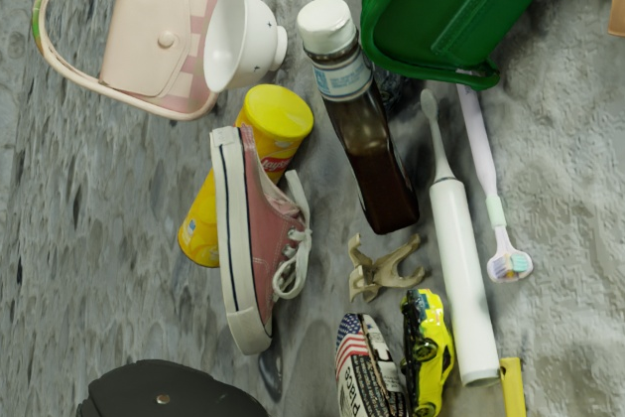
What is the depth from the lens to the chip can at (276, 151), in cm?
93.7
